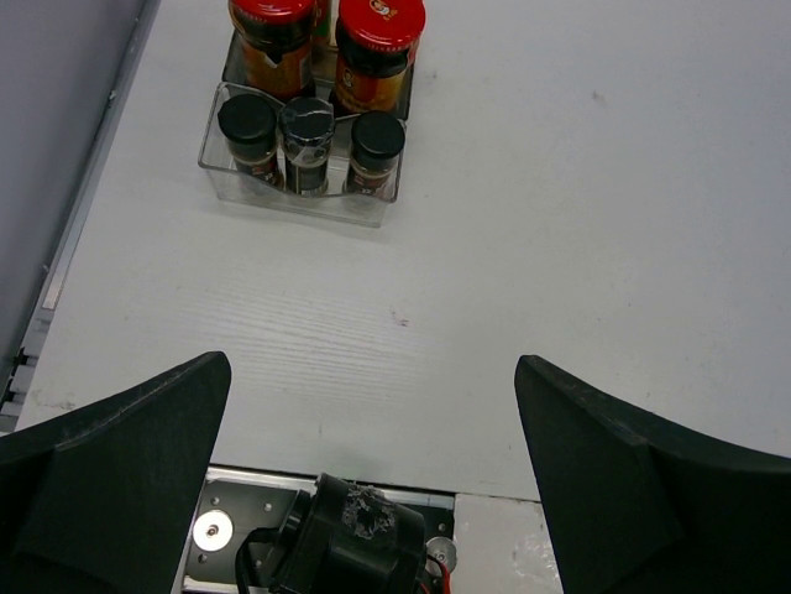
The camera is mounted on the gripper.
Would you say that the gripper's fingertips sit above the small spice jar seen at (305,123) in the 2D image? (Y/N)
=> N.
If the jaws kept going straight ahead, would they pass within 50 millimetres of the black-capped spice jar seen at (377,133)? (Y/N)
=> N
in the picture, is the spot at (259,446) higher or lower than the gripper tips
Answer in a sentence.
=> The spot at (259,446) is lower in the picture.
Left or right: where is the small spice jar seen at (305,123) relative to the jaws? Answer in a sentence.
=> To line up with the small spice jar seen at (305,123), the gripper must shift left.
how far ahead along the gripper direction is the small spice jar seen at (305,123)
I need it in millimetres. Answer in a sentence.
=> The gripper's remaining advance to be level with the small spice jar seen at (305,123) is 238 millimetres.
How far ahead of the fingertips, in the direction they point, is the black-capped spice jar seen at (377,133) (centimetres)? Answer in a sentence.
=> In the gripper's forward direction, the gap from the tips to the black-capped spice jar seen at (377,133) measures 23.6 centimetres.
